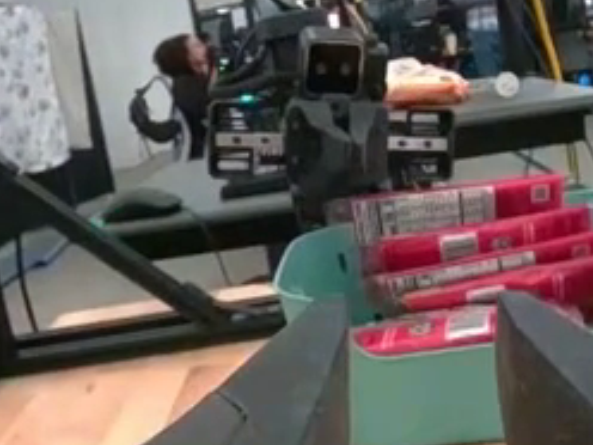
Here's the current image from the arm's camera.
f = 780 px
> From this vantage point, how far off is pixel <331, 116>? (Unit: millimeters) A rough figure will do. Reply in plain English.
The depth is 558 millimeters.
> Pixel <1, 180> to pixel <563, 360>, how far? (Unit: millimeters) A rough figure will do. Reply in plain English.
Around 731 millimeters.
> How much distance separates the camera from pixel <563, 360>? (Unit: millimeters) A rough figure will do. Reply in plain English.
Roughly 80 millimeters from the viewpoint.
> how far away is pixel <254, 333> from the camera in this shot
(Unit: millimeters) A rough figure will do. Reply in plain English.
It's 752 millimeters away.
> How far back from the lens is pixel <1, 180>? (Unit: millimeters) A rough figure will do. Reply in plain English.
Estimated at 744 millimeters.
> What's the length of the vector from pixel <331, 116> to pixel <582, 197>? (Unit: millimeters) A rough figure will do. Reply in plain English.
Straight line: 210 millimeters.
